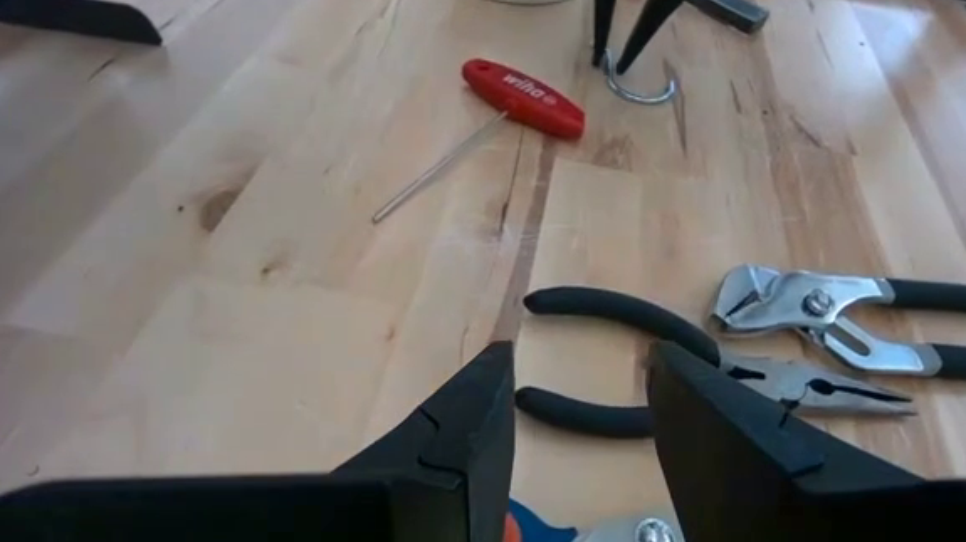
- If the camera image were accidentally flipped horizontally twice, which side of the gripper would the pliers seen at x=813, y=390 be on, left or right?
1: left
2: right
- 2
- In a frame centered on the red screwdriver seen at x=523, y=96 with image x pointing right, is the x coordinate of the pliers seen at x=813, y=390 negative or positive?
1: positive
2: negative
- 1
